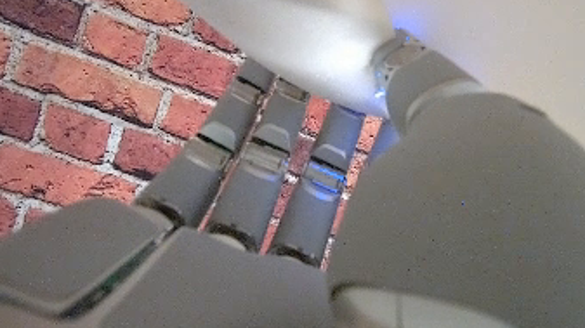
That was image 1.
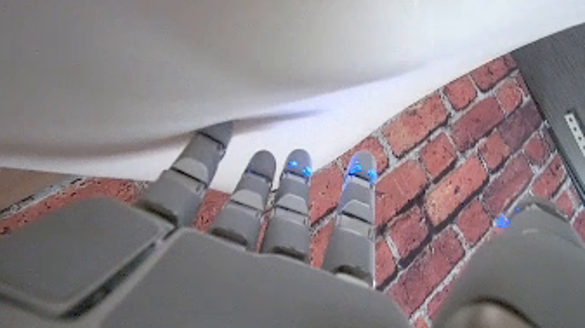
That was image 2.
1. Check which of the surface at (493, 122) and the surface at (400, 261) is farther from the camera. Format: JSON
{"value": "surface at (493, 122)"}
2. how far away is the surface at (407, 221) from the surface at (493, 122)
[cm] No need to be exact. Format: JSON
{"value_cm": 33}
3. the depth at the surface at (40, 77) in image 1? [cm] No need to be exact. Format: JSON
{"value_cm": 57}
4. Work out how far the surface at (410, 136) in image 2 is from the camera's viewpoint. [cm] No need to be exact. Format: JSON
{"value_cm": 70}
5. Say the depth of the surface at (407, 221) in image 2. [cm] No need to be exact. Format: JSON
{"value_cm": 65}
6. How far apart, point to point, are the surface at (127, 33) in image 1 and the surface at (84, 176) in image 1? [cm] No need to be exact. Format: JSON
{"value_cm": 20}
